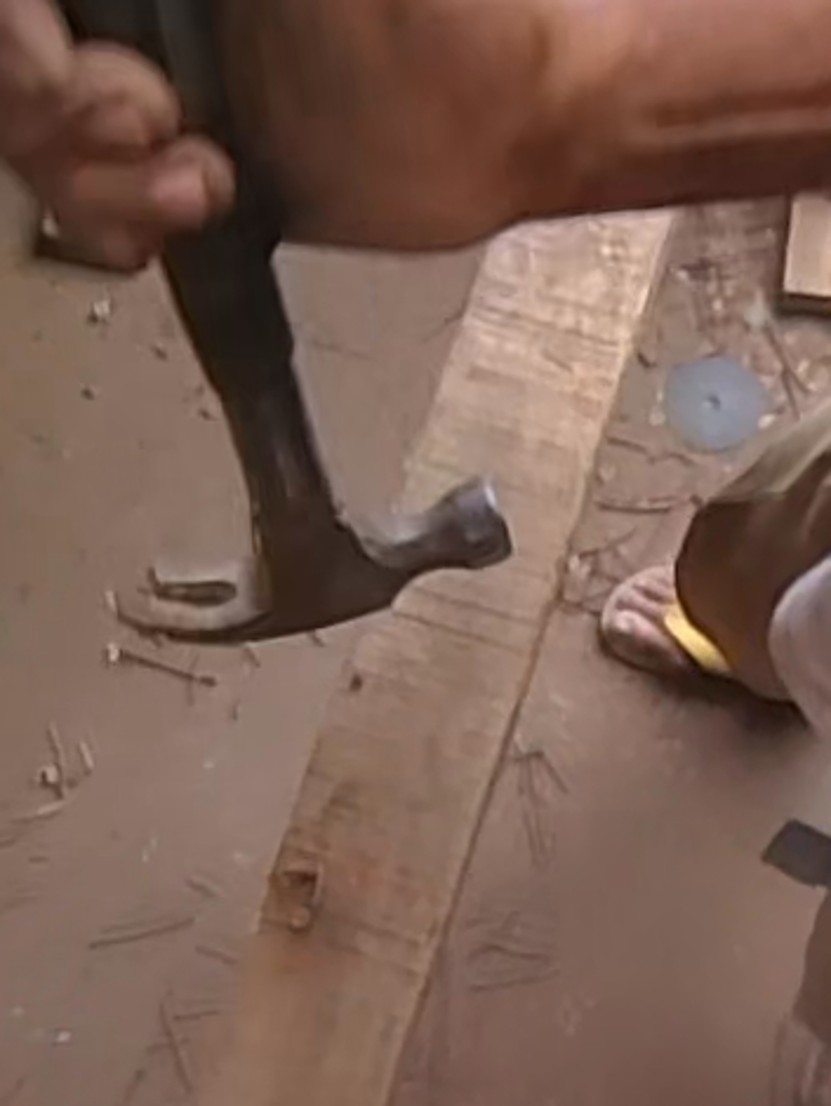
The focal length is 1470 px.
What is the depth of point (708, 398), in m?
1.379
